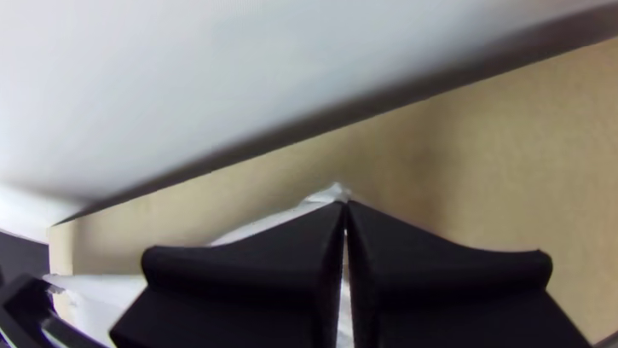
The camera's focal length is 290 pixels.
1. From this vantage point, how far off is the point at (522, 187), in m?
0.139 metres
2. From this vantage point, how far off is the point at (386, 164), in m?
0.183 metres
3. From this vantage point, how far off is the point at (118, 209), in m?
0.332 metres
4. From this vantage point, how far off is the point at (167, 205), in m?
0.279 metres
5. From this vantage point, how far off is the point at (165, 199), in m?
0.282 metres
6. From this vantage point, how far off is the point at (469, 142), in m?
0.160 metres
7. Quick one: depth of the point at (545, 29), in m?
0.162 metres
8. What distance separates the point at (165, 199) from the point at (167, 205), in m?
0.008 metres
